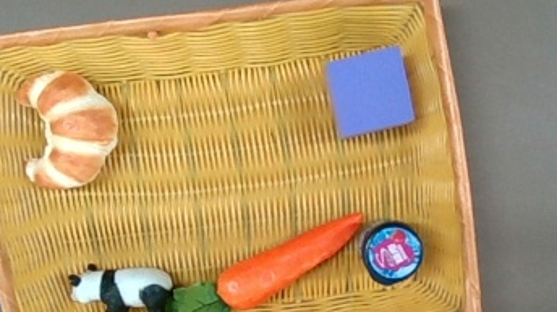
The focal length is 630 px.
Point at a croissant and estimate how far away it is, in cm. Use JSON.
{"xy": [81, 126], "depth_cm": 51.4}
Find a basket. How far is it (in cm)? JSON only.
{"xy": [229, 160], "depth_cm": 56.7}
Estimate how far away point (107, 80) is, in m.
0.55
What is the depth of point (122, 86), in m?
0.56
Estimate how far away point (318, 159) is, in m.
0.57
